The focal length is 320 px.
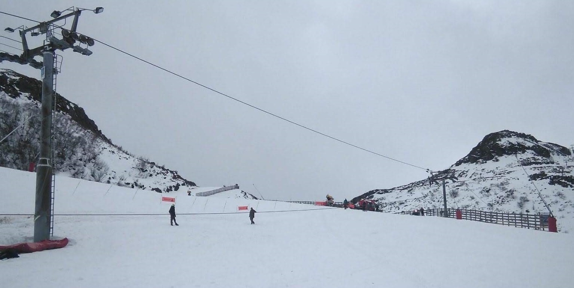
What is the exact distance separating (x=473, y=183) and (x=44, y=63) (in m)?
82.9

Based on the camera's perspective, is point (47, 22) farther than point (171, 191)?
No

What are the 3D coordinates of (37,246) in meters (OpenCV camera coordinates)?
(-9.92, 4.08, 12.90)

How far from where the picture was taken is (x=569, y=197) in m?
51.4

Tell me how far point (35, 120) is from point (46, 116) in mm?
32307

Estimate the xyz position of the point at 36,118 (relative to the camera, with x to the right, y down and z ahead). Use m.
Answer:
(-30.75, -3.07, 39.75)

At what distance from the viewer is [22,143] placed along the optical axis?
1442 inches

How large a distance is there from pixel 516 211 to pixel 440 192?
73.1 feet

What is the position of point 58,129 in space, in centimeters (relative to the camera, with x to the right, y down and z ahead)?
(-3127, -194, 4431)

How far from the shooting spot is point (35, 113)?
3869cm

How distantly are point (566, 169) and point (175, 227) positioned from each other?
78.9 m

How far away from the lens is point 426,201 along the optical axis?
70375mm

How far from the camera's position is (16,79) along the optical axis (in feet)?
161

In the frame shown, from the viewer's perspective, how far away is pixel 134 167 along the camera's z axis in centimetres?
5553

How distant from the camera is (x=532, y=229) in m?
32.4

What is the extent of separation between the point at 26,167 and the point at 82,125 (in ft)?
89.7

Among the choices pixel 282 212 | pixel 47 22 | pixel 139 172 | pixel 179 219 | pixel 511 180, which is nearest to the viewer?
pixel 47 22

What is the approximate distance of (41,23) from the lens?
14383mm

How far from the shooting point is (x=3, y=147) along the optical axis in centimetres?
3506

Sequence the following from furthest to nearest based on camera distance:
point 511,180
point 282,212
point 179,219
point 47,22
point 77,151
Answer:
point 511,180, point 77,151, point 282,212, point 179,219, point 47,22

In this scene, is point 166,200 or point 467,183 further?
point 467,183

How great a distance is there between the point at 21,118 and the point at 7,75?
52.8 ft

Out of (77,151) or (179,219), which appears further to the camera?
(77,151)
